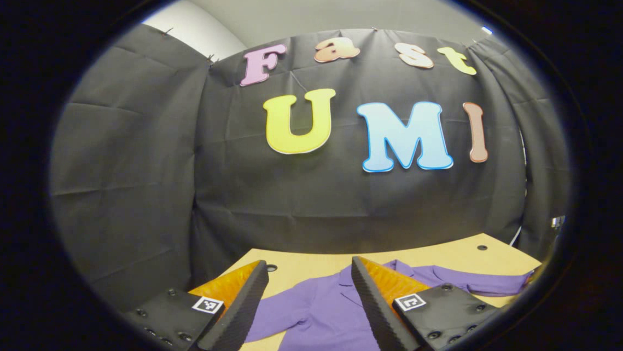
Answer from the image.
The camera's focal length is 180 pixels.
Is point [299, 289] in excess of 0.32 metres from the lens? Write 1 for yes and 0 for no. 1
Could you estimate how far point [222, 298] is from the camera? roughly 0.071 metres
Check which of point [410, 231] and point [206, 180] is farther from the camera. point [206, 180]
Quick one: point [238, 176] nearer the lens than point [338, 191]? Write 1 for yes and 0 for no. 0
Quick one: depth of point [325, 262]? roughly 0.622 metres
